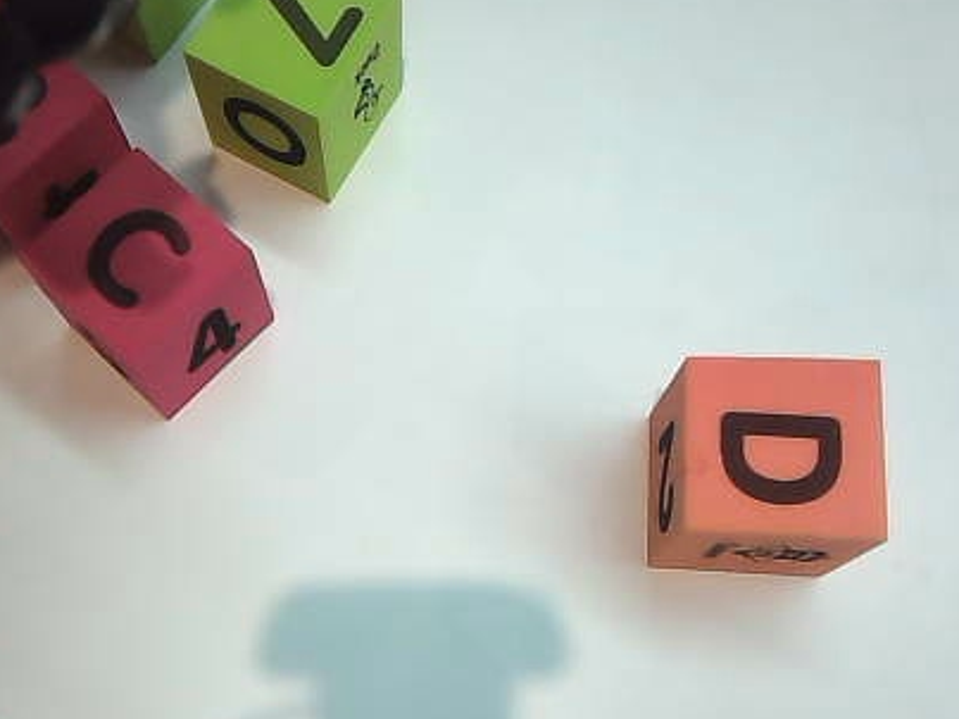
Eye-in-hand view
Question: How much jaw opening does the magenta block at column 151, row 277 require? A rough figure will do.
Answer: Probably around 68 mm.

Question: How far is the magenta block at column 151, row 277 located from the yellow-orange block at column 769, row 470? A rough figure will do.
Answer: approx 182 mm

